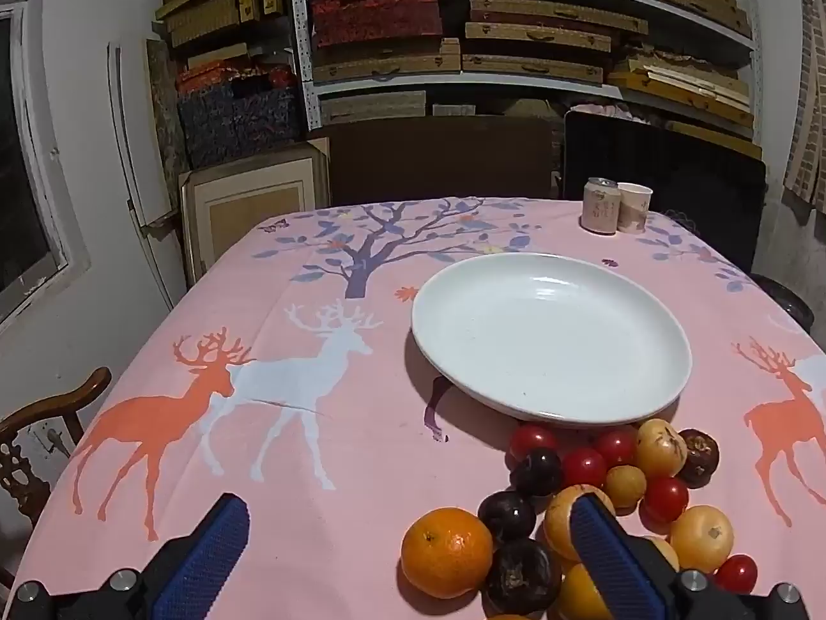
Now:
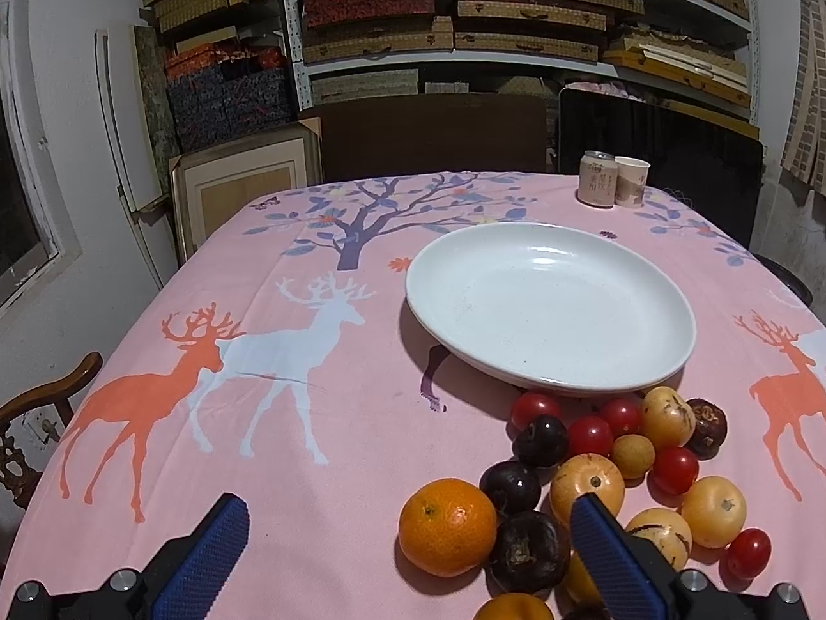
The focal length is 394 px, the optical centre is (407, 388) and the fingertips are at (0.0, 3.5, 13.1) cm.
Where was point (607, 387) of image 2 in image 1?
[604, 420]
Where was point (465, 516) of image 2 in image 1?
[464, 543]
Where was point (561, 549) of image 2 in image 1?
[552, 575]
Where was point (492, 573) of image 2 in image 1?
[487, 595]
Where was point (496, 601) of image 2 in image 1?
out of view
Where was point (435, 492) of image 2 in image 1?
[436, 520]
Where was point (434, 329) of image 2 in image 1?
[437, 361]
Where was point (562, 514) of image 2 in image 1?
[555, 542]
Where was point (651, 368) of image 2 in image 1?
[647, 399]
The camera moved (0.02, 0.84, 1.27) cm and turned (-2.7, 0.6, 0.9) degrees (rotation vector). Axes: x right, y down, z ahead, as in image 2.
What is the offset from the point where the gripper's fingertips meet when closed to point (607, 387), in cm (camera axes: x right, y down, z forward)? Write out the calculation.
Match in image 1: (604, 420)
Lens distortion: too large to triangulate
Depth ≈ 22.0 cm
Right of the camera ≈ 12.3 cm
Down from the camera ≈ -0.1 cm
Offset = (right, down, depth) − fingertips = (12.3, -0.1, 22.0) − (0.0, 3.5, 13.1) = (12.3, -3.6, 8.9) cm
Is that point where the fingertips would close? no
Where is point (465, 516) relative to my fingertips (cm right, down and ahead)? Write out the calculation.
Match in image 1: (464, 543)
Lens distortion: small
Corrected for the turn = (464, 543) rotated by (2.7, -0.6, -0.9) degrees = (461, 521)
Disparity in y = 521 − 516 = 5 px, too small to triangulate
Depth ≈ 16.5 cm
Right of the camera ≈ 2.5 cm
Down from the camera ≈ 5.6 cm
Offset = (right, down, depth) − fingertips = (2.5, 5.6, 16.5) − (0.0, 3.5, 13.1) = (2.5, 2.1, 3.4) cm
Is that point where the fingertips would close? no
